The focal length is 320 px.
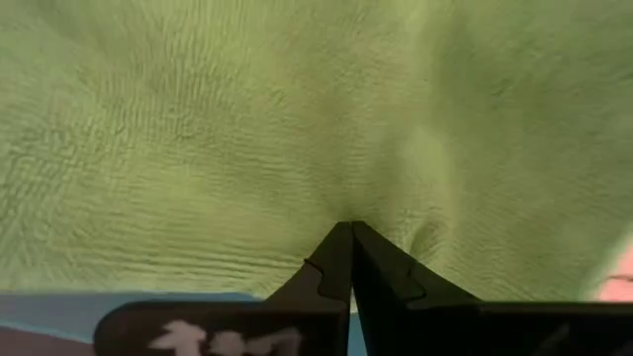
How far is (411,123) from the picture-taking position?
123 millimetres

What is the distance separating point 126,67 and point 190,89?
2.0cm

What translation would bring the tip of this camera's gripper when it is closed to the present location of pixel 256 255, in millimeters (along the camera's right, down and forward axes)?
(-32, 9, 6)

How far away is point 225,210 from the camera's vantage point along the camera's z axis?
0.363 ft

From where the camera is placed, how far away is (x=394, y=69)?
119 millimetres

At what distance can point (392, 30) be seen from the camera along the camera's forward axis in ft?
0.381

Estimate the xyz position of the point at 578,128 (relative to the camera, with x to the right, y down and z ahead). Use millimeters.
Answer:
(107, -21, 131)

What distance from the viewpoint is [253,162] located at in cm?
11.1

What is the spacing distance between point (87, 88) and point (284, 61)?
0.061 m

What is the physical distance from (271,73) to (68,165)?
0.228 feet

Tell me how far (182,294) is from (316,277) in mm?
68

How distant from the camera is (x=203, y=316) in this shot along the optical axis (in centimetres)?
3.4

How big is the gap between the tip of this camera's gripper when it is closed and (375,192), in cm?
2.2

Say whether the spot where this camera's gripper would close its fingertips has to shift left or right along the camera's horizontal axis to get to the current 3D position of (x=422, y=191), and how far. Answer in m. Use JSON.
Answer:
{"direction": "right", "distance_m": 0.030}

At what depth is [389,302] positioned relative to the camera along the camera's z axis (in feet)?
0.211

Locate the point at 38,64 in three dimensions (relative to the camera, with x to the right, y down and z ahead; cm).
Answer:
(-8.1, -3.3, 9.2)

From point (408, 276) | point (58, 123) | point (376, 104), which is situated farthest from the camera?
point (376, 104)

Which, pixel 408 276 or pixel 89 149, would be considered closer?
pixel 408 276

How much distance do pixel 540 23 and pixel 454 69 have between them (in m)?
0.035

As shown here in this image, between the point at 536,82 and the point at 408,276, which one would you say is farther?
the point at 536,82

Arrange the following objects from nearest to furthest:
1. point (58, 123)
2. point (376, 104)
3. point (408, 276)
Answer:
1. point (408, 276)
2. point (58, 123)
3. point (376, 104)

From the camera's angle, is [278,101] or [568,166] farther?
[568,166]

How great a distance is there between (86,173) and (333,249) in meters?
0.081

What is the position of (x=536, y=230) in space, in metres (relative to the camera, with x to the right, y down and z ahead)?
(0.097, 0.023, 0.142)

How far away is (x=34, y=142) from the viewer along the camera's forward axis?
9.4cm

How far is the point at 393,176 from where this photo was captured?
4.80 inches

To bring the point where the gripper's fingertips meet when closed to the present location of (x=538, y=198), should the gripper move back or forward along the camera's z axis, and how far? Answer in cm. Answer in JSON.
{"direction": "forward", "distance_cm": 3.0}
